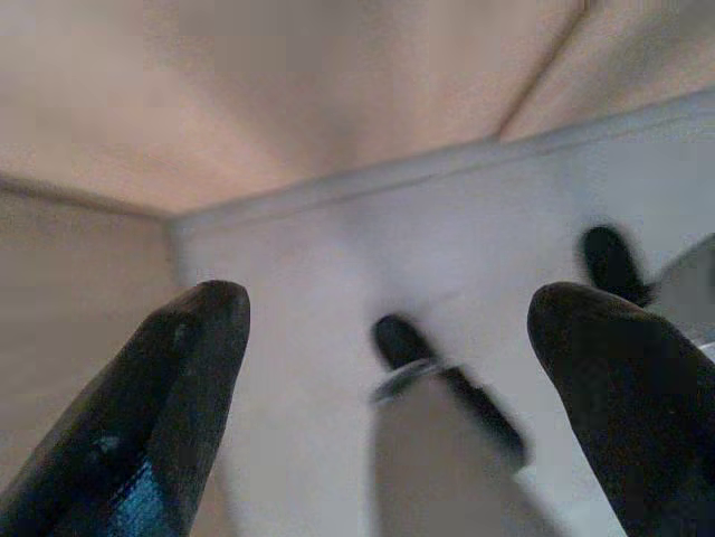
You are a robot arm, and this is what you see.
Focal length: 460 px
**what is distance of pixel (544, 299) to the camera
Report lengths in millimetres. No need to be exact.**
99 millimetres

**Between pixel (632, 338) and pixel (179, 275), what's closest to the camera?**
pixel (632, 338)

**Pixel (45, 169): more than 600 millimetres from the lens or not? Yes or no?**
no

